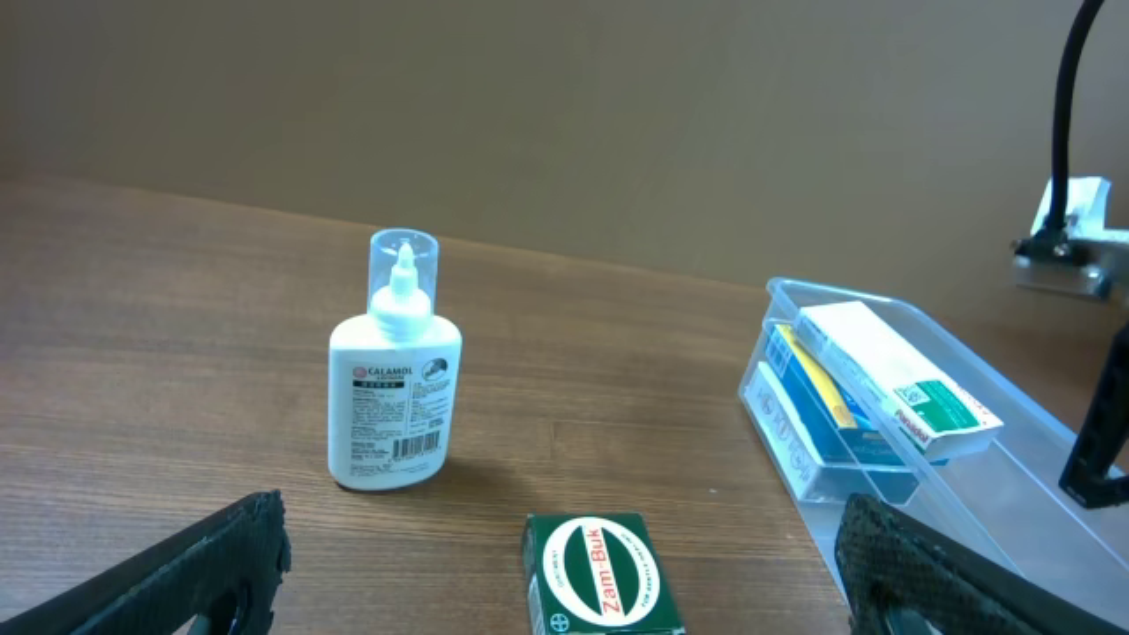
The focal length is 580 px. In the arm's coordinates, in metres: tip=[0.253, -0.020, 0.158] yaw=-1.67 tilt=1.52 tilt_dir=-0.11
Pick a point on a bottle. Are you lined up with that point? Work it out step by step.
Bottle: pixel (394, 344)
Where the gripper would land, going straight down: below the image
Error right in the image: about -0.063 m
Error up in the image: about 0.156 m
Image right, in the arm's axes = (cos(yaw), sin(yaw)) = (cos(-1.67), sin(-1.67)) = (-0.099, -0.995)
Image up, in the arm's axes = (-sin(yaw), cos(yaw)) = (0.995, -0.099)
Move = error right * image right + error up * image up = -0.063 * (-0.099, -0.995) + 0.156 * (0.995, -0.099) = (0.161, 0.047) m
Target = tip + move = (0.253, -0.020) + (0.161, 0.047) = (0.414, 0.027) m
Distance to move = sqrt(0.161^2 + 0.047^2) = 0.168 m
Lined up (within 0.02 m)? 0.168 >= 0.02, so no
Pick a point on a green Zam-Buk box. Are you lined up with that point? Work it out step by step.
Green Zam-Buk box: pixel (593, 572)
Where the gripper would land, going straight down: below the image
Error right in the image: about 0.047 m
Error up in the image: about 0.105 m
Image right, in the arm's axes = (cos(yaw), sin(yaw)) = (cos(-1.67), sin(-1.67)) = (-0.099, -0.995)
Image up, in the arm's axes = (-sin(yaw), cos(yaw)) = (0.995, -0.099)
Move = error right * image right + error up * image up = 0.047 * (-0.099, -0.995) + 0.105 * (0.995, -0.099) = (0.100, -0.057) m
Target = tip + move = (0.253, -0.020) + (0.100, -0.057) = (0.353, -0.077) m
Distance to move = sqrt(0.100^2 + (-0.057)^2) = 0.115 m
Lined up (within 0.02 m)? 0.115 >= 0.02, so no
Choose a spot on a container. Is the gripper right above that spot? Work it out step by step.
Container: pixel (990, 500)
Where the gripper would land, going straight down: below the image
Error right in the image: about 0.316 m
Error up in the image: about 0.198 m
Image right, in the arm's axes = (cos(yaw), sin(yaw)) = (cos(-1.67), sin(-1.67)) = (-0.099, -0.995)
Image up, in the arm's axes = (-sin(yaw), cos(yaw)) = (0.995, -0.099)
Move = error right * image right + error up * image up = 0.316 * (-0.099, -0.995) + 0.198 * (0.995, -0.099) = (0.166, -0.334) m
Target = tip + move = (0.253, -0.020) + (0.166, -0.334) = (0.419, -0.354) m
Distance to move = sqrt(0.166^2 + (-0.334)^2) = 0.373 m
Lined up (within 0.02 m)? 0.373 >= 0.02, so no
